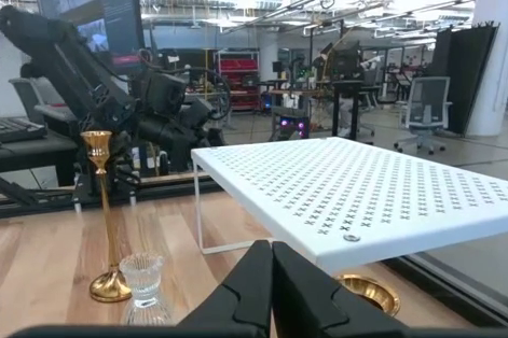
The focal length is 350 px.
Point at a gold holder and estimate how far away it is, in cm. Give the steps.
Pixel: (109, 290)
Opposite edges: (101, 131), (110, 301)
Size in pixels = √((110 - 101)² + (301 - 131)²) = 170 px
Real size ≈ 19.4 cm
Depth = focal length · real size / size in pixels = 350 · 19.4 / 170 = 39.9 cm
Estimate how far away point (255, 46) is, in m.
4.411
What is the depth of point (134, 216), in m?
0.648
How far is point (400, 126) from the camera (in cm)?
478.8
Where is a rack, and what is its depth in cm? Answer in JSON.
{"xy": [238, 62], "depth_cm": 438.5}
